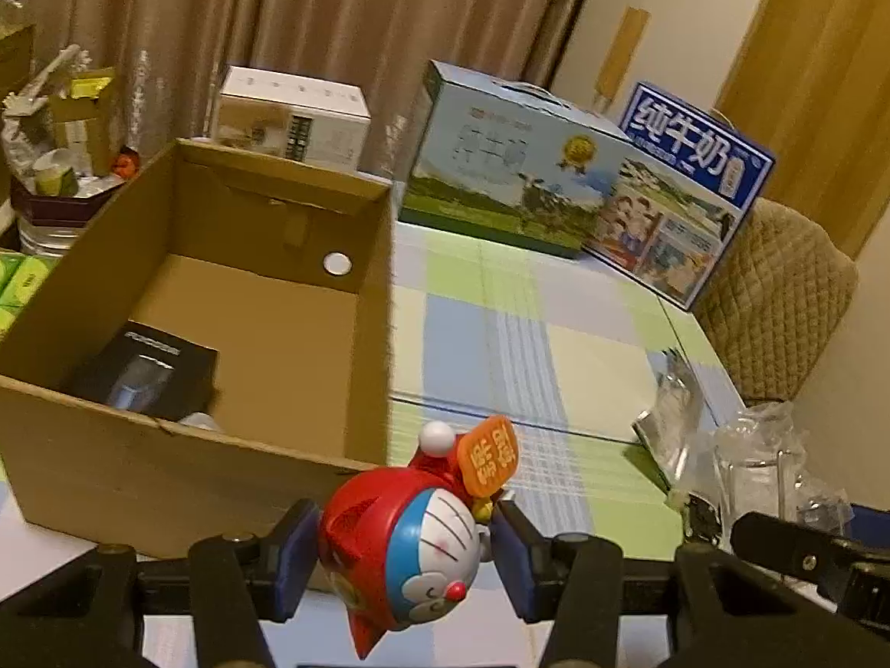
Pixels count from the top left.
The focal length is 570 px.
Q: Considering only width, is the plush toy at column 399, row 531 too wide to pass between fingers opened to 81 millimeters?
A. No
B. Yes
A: A
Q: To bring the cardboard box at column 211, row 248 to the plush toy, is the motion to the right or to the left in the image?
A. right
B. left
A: A
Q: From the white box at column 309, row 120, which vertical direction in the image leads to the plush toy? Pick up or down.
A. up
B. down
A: B
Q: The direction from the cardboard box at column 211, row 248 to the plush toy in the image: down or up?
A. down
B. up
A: A
